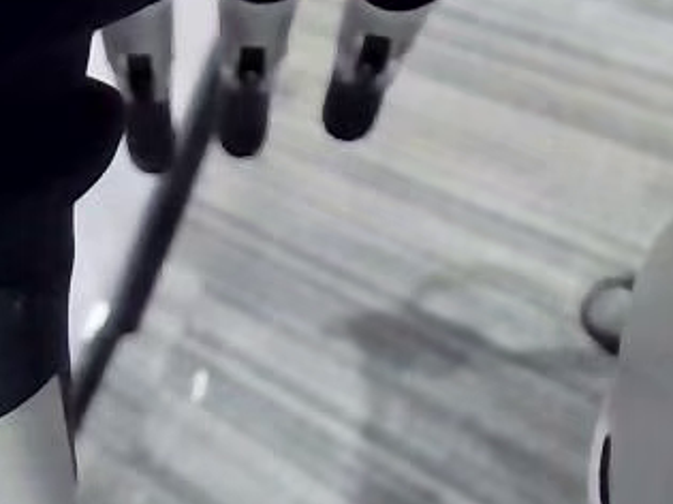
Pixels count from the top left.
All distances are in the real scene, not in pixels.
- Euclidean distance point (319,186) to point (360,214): 4.9 cm.
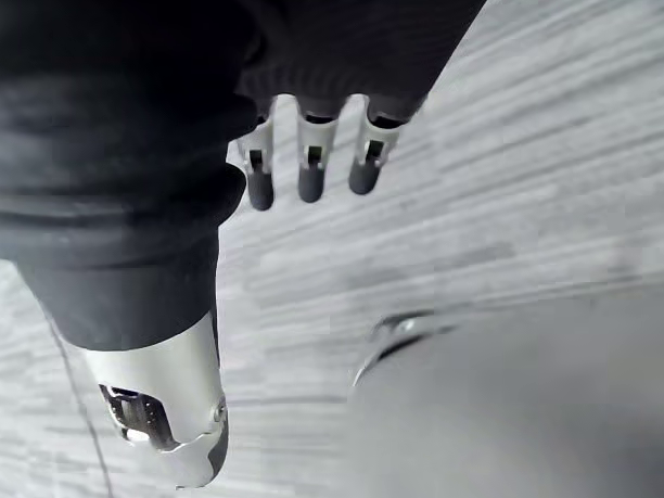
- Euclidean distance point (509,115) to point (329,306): 45.5 cm.
